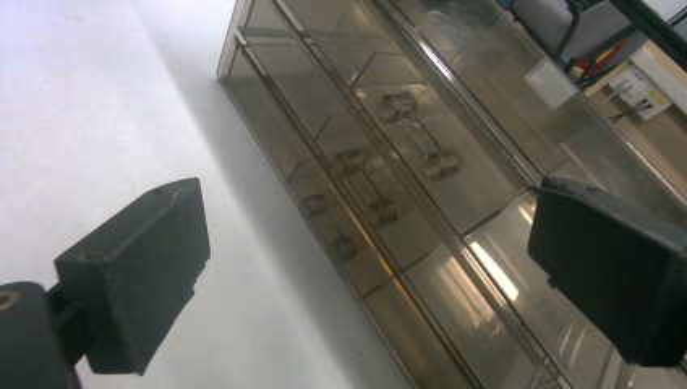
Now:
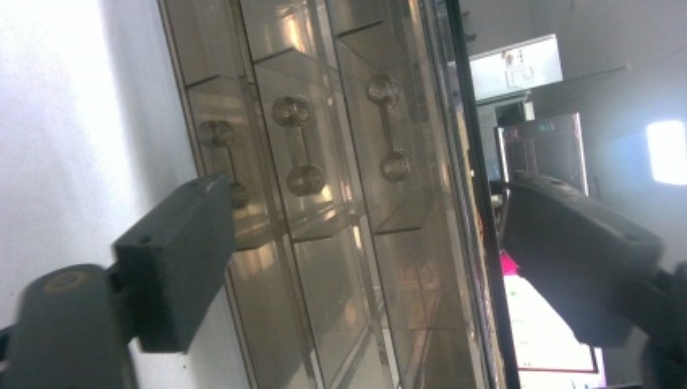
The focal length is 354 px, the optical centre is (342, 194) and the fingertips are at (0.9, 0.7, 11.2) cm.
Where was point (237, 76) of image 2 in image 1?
[311, 156]
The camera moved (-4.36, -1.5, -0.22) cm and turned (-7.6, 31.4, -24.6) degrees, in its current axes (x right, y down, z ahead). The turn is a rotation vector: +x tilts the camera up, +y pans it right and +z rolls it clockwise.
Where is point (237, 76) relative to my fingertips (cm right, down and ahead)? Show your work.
Same point in image 1: (311, 156)
Lens distortion: small
Without the rotation = (311, 156) rotated by (7.6, -31.4, 24.6) degrees = (122, 33)
Parallax in x = 122 - 237 = -115 px
Pixels from centre = 122 - 342 = -220 px
Depth = (focal length * move right - pixels from centre * move ahead) / parallax = (354 * (-4.36) - (-220) * (-0.22)) / (-115) = (-1543.44 - 48.4) / (-115) = -1591.84 / (-115) = 13.8 cm
Right of the camera = (x - centre x) * depth / focal length = (237 - 342) * 13.8 / 354 = -4.1 cm
Down from the camera = (y - centre y) * depth / focal length = (76 - 194) * 13.8 / 354 = -4.6 cm
Offset = (right, down, depth) - fingertips = (-4.1, -4.6, 13.8) - (0.9, 0.7, 11.2) = (-5.0, -5.3, 2.6) cm
Between the fingers? no
